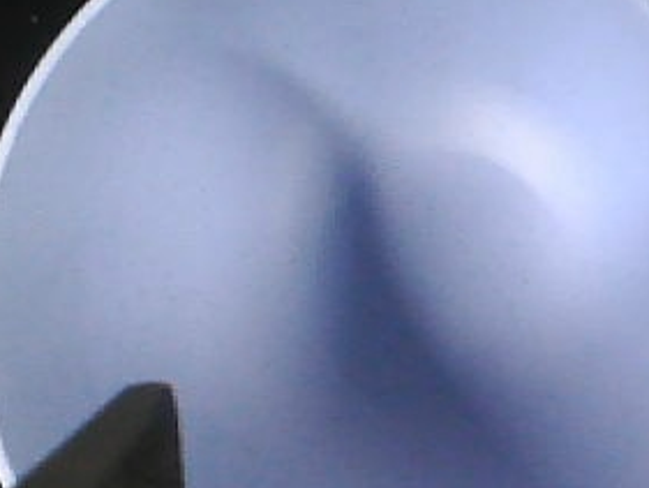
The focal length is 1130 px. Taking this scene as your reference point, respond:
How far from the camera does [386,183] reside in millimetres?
268

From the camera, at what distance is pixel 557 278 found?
25.0cm

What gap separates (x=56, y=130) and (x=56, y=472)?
145mm

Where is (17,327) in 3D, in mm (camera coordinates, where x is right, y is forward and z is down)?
(-59, 233, 16)

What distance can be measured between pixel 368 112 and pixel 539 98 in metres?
0.042

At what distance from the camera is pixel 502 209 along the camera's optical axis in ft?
0.846

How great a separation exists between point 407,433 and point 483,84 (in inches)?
3.14

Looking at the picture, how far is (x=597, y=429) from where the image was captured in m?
0.221

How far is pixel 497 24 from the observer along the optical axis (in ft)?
0.768

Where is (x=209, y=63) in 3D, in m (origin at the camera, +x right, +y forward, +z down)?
(-0.025, 0.250, -0.039)

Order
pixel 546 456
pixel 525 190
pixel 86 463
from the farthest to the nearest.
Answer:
pixel 525 190, pixel 546 456, pixel 86 463

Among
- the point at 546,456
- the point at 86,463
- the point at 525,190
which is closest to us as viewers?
the point at 86,463

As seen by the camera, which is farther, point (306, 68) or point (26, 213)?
point (306, 68)

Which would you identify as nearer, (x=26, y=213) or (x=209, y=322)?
(x=26, y=213)

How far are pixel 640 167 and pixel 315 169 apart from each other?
0.082 m

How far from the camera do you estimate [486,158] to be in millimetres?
258

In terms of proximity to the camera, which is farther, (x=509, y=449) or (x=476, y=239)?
(x=476, y=239)

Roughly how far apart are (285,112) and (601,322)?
88 mm

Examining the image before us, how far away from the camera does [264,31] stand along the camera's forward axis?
0.817 ft

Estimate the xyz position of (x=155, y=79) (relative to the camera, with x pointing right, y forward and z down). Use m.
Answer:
(-0.035, 0.244, -0.035)

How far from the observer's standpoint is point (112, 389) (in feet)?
0.814

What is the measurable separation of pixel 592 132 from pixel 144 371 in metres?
0.109

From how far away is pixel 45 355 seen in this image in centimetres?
23.7
